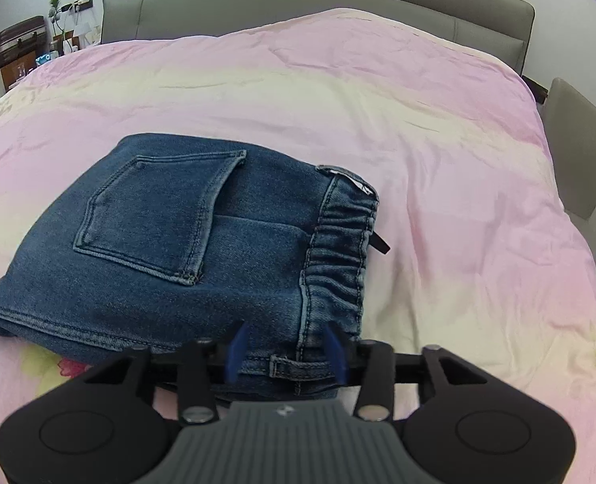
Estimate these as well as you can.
Quick one: depth of the back pocket? No need to be exact. Don't use digits. Answer unknown if you can't see it.
Answer:
Two hundred thirteen millimetres.
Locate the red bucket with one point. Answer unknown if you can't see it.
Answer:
unknown
Does the grey headboard at (330, 5) appear closer to the camera than the point at (260, 47) in this picture? Answer unknown if you can't see it.
Answer:
No.
